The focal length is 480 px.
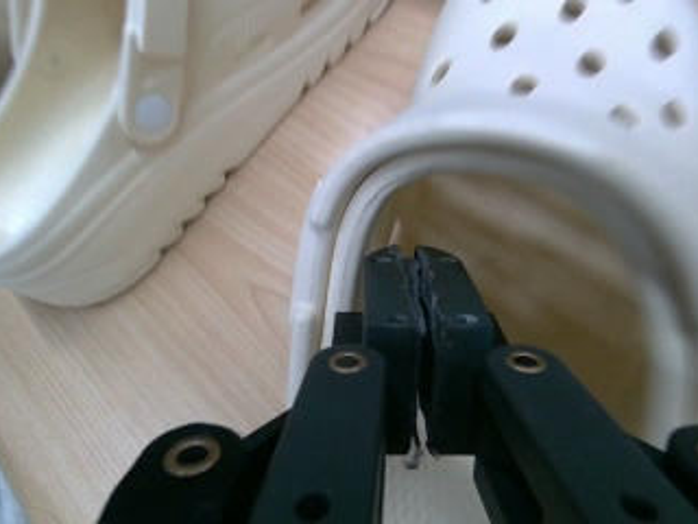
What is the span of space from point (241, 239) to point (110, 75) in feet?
0.36

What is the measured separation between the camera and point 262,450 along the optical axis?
6.3 centimetres

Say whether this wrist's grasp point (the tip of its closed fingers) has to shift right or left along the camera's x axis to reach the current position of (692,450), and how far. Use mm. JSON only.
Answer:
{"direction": "right", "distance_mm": 27}

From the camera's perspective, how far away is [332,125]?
8.83 inches

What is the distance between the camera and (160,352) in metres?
0.20

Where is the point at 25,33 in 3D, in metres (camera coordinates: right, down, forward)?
(-0.139, -0.098, 0.208)

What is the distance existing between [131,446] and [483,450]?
0.17 metres

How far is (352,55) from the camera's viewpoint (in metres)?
0.24

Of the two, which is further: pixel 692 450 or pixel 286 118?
pixel 286 118

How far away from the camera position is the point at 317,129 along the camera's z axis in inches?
8.91

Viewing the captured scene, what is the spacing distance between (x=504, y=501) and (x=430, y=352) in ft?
0.08

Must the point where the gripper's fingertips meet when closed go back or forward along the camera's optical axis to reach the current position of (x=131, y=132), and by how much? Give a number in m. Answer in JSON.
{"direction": "forward", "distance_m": 0.068}

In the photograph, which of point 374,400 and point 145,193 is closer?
point 374,400

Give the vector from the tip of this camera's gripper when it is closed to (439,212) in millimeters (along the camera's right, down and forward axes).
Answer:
(22, -26, 72)

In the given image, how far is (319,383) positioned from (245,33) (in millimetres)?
176

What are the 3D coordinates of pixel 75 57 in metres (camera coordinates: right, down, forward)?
(-0.127, -0.095, 0.225)

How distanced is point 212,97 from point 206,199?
0.05 metres

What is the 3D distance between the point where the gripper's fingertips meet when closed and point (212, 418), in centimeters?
11.4

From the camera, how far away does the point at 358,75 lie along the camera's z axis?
232 millimetres

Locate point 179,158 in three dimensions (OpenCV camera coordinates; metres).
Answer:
(-0.071, -0.044, 0.202)

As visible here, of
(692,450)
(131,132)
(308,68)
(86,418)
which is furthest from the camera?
(308,68)

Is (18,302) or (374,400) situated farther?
(18,302)

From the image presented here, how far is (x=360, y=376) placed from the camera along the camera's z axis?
0.07m

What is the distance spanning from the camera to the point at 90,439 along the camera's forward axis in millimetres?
199

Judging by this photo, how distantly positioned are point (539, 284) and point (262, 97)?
5.75 inches

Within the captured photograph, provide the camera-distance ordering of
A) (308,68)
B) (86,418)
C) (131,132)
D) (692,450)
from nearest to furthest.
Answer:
(692,450) < (131,132) < (86,418) < (308,68)

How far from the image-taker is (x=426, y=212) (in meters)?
0.18
